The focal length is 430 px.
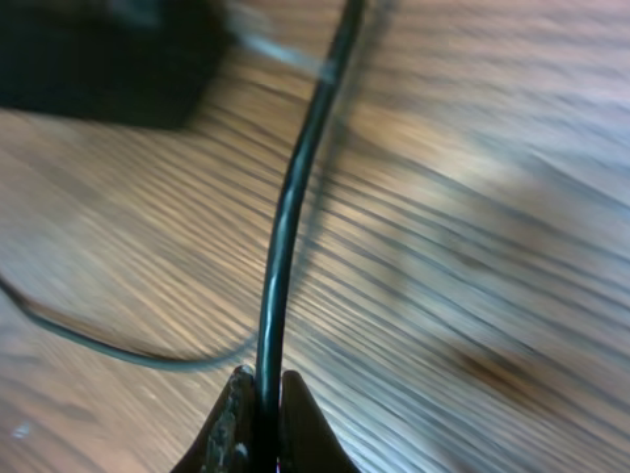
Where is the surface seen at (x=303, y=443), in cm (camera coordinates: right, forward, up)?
(-0.2, 6.2, -3.0)

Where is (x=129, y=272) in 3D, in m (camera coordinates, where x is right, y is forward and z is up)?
(-0.080, 0.178, -0.016)

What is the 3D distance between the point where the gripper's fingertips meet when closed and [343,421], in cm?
4.9

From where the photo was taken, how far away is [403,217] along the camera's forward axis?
0.129m

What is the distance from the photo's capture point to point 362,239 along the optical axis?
5.27 inches

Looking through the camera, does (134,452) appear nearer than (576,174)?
No

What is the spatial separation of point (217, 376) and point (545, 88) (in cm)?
13.7

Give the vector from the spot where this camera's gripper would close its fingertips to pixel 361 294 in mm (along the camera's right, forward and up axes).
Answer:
(23, 39, 16)

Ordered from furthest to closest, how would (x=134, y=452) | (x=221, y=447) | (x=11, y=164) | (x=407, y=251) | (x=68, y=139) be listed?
(x=11, y=164) → (x=68, y=139) → (x=134, y=452) → (x=407, y=251) → (x=221, y=447)

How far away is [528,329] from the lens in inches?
4.49

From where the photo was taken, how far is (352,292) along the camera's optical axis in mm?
135

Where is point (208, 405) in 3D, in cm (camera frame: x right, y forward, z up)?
(-4.0, 15.6, -6.3)

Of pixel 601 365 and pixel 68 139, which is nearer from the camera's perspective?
pixel 601 365

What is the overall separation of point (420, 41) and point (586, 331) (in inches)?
3.57

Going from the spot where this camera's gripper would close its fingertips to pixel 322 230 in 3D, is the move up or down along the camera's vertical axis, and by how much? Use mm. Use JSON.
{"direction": "up", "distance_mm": 36}

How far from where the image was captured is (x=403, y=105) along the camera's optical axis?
13.1 centimetres

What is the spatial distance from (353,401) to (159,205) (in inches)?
4.21

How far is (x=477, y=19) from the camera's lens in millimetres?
123

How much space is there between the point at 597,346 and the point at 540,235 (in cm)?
2.9

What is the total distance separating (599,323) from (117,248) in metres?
0.173

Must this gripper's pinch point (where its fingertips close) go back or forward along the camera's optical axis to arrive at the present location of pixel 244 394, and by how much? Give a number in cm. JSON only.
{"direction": "back", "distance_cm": 1.7}

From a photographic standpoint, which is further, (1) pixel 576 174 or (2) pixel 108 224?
(2) pixel 108 224

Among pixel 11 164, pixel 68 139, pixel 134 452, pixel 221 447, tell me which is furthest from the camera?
pixel 11 164

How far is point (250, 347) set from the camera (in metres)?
0.149

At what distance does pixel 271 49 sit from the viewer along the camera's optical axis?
15.2cm

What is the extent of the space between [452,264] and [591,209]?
1.38 inches

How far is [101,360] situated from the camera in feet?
0.599
